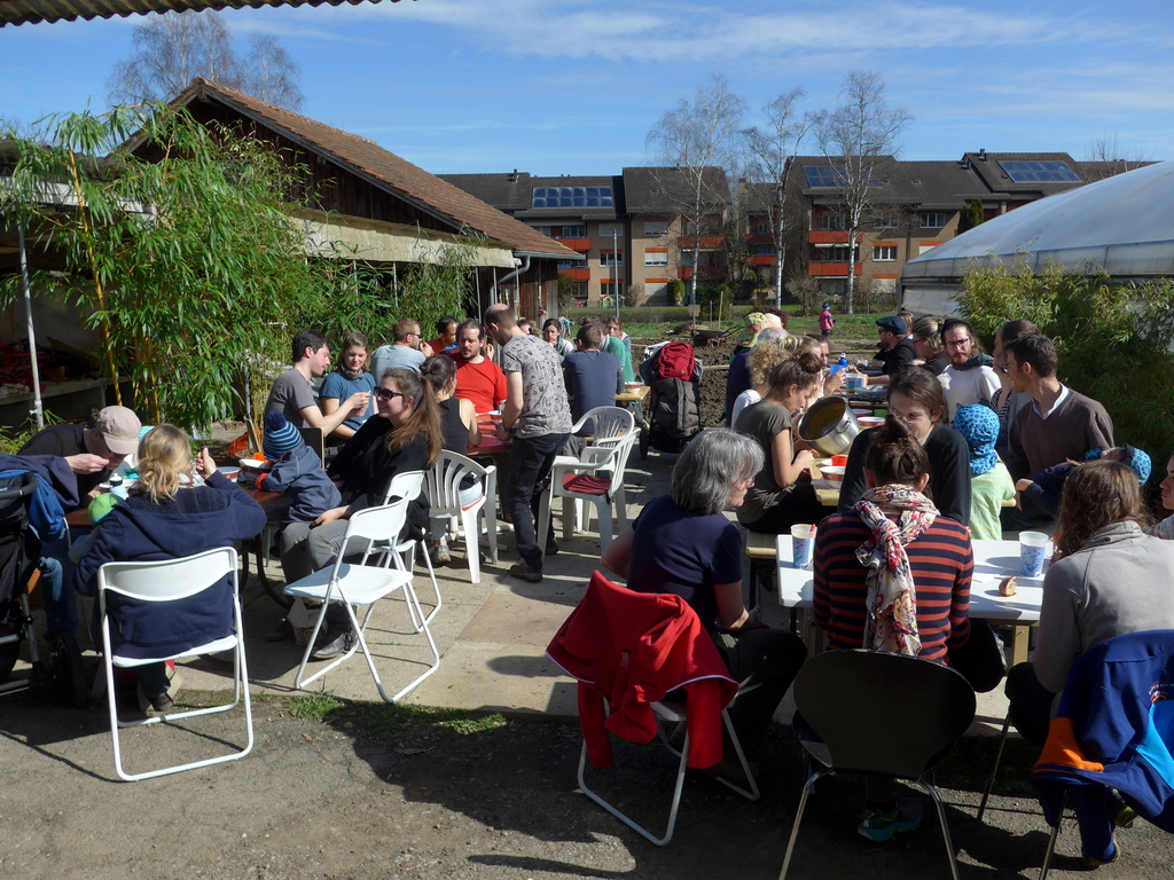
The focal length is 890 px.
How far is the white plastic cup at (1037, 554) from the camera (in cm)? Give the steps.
Opposite edges: (1034, 530), (1034, 577)
Physical size ~ 17.3 cm
Apparent size = 577 - 530 = 47 px
Distance = focal length * physical size / apparent size = 890 * 17.3 / 47 = 327.6 cm
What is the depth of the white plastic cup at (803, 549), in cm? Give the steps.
Opposite edges: (804, 523), (800, 569)
Physical size ~ 17.7 cm
Apparent size = sqrt((804 - 800)**2 + (569 - 523)**2) = 46 px
Distance = focal length * physical size / apparent size = 890 * 17.7 / 46 = 342.5 cm
